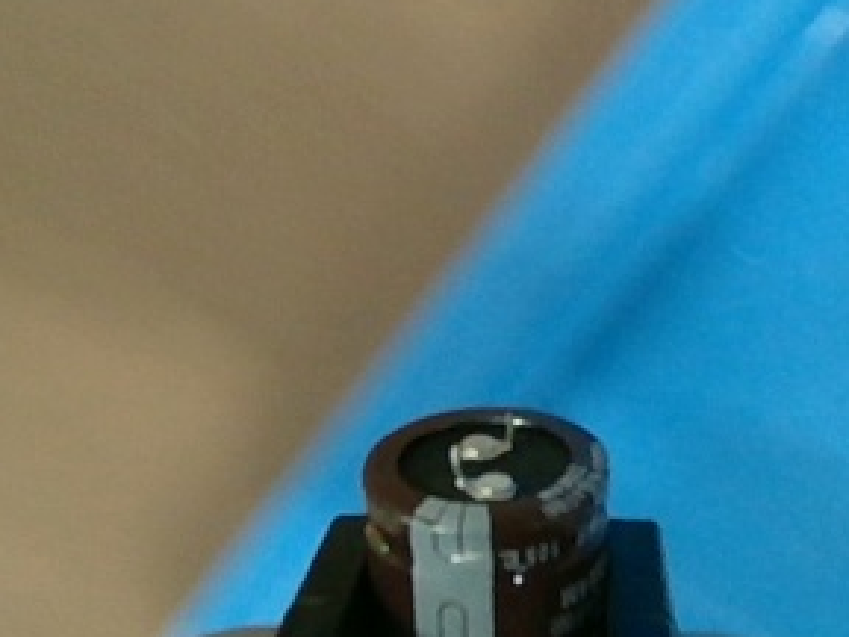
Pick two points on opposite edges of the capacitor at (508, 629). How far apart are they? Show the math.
Physical size ≈ 2.5 cm
Opposite edges: (393, 629), (605, 629)
Size in the image = 605 - 393 = 212 px
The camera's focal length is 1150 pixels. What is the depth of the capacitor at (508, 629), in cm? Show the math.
Distance = focal length · physical size / size in the image = 1150 · 2.5 / 212 = 13.6 cm
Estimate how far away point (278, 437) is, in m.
0.227
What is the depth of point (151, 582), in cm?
24.3
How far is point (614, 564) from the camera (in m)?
0.146
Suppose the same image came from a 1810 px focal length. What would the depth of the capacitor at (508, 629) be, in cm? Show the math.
Distance = focal length · physical size / size in the image = 1810 · 2.5 / 212 = 21.3 cm
